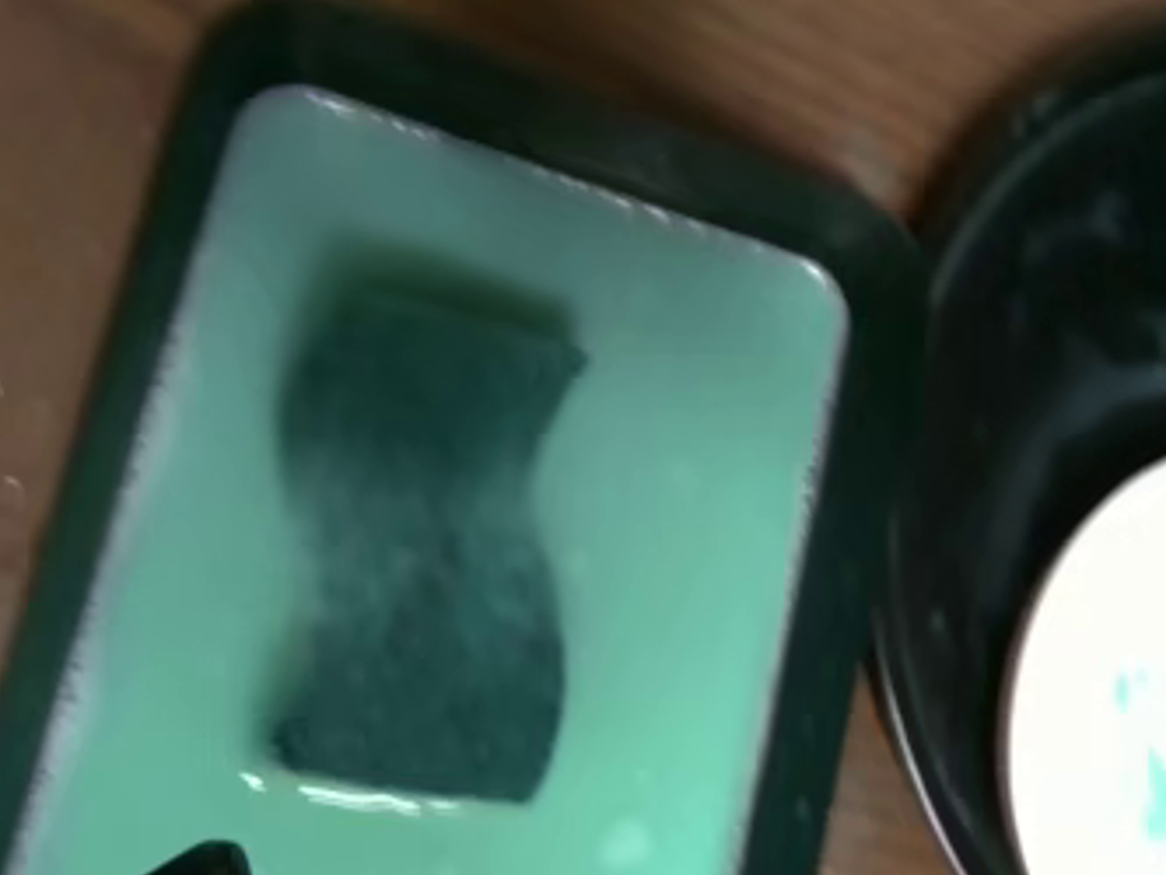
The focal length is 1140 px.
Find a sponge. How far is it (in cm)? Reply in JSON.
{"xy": [432, 383], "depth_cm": 28.8}
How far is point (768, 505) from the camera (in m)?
0.318
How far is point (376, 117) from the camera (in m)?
0.287
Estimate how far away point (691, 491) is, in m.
0.311
